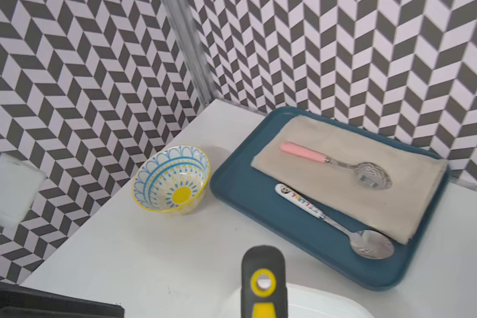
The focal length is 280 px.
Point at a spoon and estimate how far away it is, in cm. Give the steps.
Pixel: (370, 173)
Opposite edges: (290, 141), (391, 183)
Apparent size = √((391 - 290)² + (183 - 141)²) = 109 px
Real size ≈ 15.7 cm
Depth = focal length · real size / apparent size = 280 · 15.7 / 109 = 40.3 cm
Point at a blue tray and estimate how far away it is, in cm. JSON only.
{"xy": [240, 184], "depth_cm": 46.4}
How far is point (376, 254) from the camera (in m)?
0.345
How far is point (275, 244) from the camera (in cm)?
39.4
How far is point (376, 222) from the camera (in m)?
0.364
